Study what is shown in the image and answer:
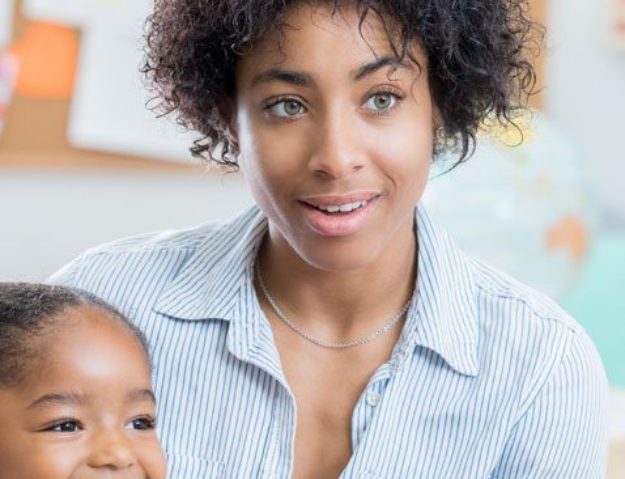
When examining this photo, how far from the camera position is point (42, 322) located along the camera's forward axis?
4.25 ft

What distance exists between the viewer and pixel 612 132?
3.82 meters

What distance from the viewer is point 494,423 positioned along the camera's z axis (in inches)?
53.6

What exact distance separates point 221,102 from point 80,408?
1.23 ft

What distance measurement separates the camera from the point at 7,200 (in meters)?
3.50

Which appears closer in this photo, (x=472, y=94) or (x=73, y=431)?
(x=73, y=431)

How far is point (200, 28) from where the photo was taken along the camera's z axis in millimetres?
1463

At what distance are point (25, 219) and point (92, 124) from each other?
0.83 feet

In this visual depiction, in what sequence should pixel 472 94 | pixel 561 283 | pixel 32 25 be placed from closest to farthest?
pixel 472 94 < pixel 561 283 < pixel 32 25

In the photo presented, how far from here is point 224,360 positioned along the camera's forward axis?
4.67 ft

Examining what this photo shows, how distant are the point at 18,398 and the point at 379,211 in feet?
1.12

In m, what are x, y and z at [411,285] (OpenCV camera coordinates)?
(0.09, 0.04, 1.47)

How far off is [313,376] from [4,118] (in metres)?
2.19

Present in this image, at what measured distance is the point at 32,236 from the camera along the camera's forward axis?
3.52 meters

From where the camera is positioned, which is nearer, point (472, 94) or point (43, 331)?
point (43, 331)

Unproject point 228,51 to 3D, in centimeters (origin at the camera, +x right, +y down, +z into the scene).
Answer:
(-8, -17, 145)

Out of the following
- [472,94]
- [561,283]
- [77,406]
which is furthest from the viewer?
[561,283]

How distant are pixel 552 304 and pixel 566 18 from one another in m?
2.53

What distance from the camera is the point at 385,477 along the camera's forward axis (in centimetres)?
137

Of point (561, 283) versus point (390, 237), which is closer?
point (390, 237)

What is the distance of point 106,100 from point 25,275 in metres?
0.42

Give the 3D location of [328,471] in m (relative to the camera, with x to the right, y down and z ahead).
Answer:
(0.01, 0.20, 1.40)

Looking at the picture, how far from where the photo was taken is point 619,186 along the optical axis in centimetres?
383
